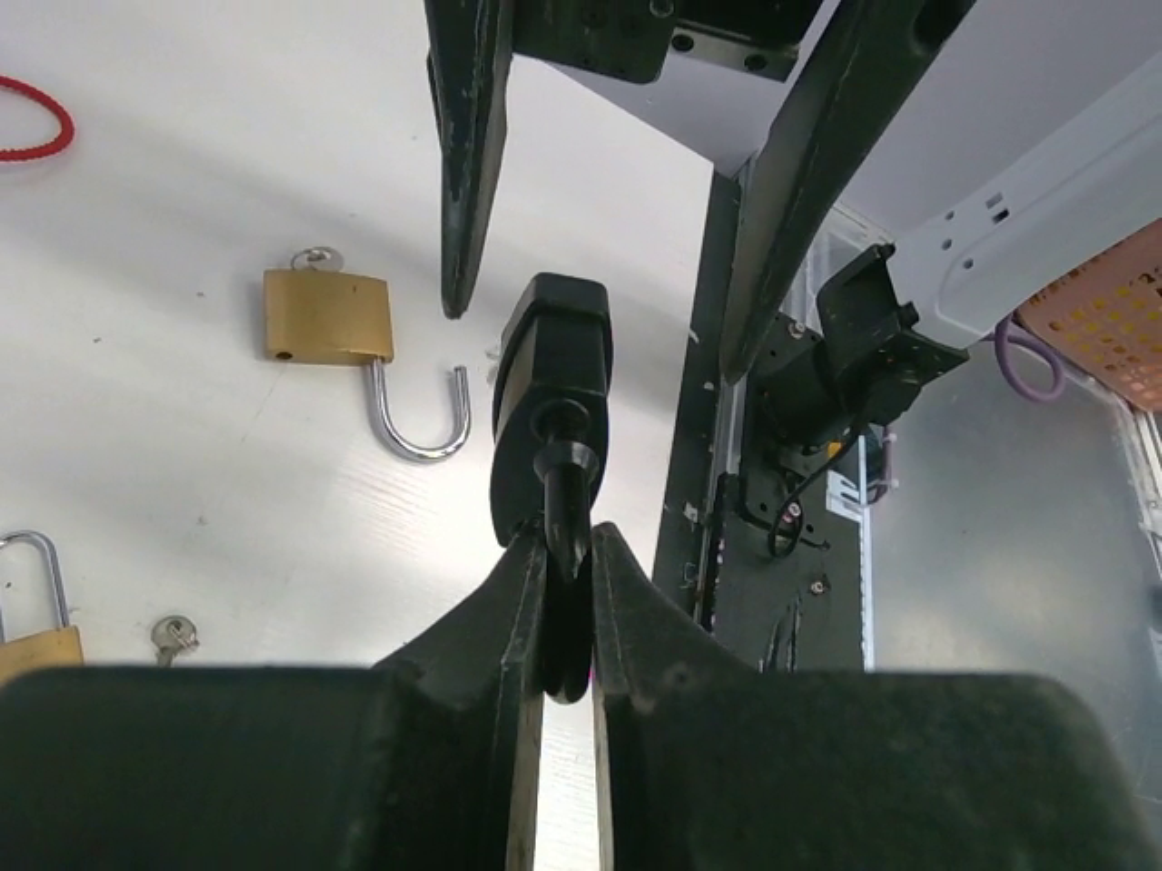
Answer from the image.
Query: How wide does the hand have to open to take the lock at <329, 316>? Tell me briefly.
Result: It's about 65 millimetres across.
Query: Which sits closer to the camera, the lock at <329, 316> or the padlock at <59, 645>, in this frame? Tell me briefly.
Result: The padlock, by the look of it.
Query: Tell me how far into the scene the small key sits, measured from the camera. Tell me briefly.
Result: It's about 299 millimetres away.
